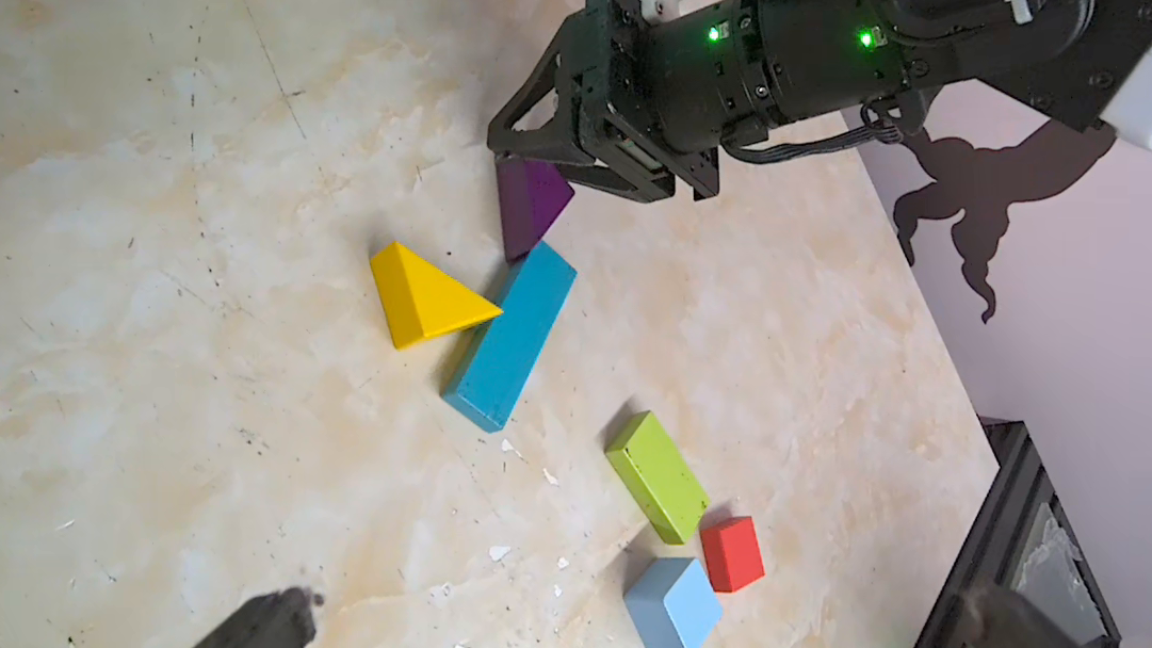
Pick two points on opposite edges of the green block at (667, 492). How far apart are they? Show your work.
Physical size ≈ 6.5 cm
Opposite edges: (625, 427), (693, 532)
Size in pixels = √((693 − 625)² + (532 − 427)²) = 125 px
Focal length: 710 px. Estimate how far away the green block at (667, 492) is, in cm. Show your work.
Depth = focal length × physical size / size in pixels = 710 × 6.5 / 125 = 36.9 cm
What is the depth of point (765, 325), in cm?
49.8
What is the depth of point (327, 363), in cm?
29.7
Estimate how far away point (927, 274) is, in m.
0.730
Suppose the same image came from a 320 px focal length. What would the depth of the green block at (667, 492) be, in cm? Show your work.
Depth = focal length × physical size / size in pixels = 320 × 6.5 / 125 = 16.6 cm
